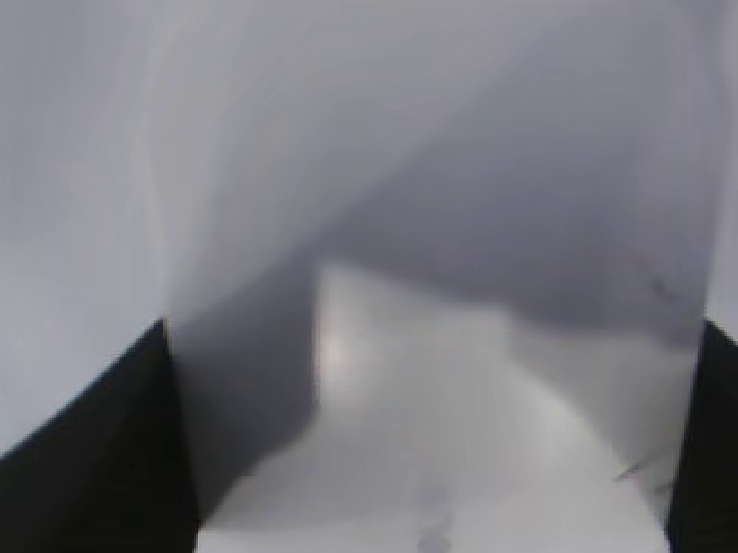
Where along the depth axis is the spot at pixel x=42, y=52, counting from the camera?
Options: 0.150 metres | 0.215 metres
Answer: 0.215 metres
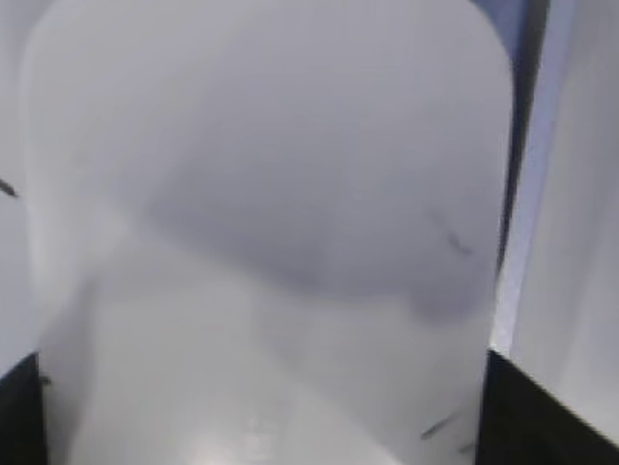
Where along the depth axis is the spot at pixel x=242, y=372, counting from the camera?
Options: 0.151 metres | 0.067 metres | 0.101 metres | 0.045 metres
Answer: 0.101 metres
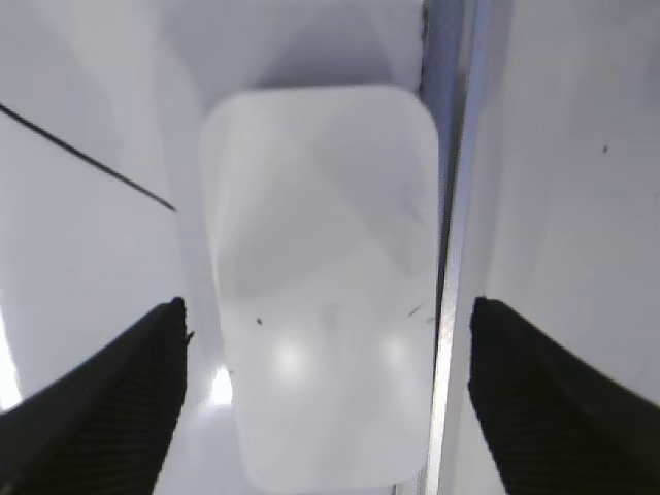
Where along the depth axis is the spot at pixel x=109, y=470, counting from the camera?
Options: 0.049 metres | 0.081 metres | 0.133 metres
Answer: 0.081 metres
